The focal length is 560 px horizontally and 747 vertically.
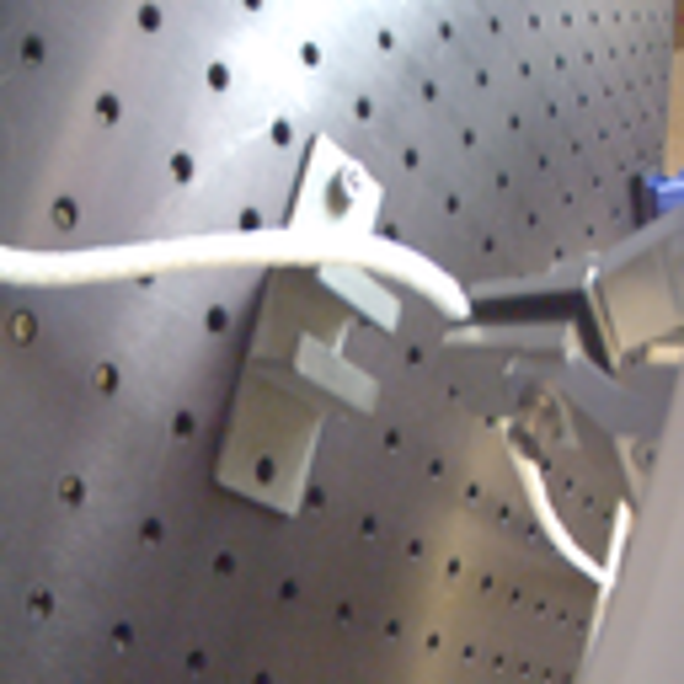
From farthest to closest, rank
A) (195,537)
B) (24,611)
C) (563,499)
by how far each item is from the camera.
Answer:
(563,499), (195,537), (24,611)

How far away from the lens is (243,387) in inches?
6.36

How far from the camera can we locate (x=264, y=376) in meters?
0.16

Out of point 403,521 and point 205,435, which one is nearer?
point 205,435

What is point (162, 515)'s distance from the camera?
15.1cm

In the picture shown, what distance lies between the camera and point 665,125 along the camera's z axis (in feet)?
1.20

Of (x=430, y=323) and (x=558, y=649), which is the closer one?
(x=430, y=323)

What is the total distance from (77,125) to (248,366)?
71mm

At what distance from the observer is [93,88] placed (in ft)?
0.45

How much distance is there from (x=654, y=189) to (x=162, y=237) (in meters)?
0.30

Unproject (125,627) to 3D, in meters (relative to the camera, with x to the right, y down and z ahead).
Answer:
(-0.066, 0.063, 0.150)

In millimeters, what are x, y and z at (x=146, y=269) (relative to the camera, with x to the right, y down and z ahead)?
(-45, -13, 120)

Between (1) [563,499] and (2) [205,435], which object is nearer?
(2) [205,435]

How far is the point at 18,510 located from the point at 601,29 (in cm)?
34.3

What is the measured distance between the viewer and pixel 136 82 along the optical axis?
0.472 feet

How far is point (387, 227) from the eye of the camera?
20.1 centimetres

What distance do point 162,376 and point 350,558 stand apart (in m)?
0.08

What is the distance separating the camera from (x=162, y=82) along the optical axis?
0.15 metres

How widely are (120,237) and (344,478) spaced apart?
9.4cm

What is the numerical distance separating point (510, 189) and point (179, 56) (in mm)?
151

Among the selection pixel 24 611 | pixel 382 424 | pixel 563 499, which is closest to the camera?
pixel 24 611

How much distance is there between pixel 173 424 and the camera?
6.52 inches

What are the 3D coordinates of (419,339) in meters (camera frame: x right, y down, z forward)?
(0.027, -0.002, 0.208)
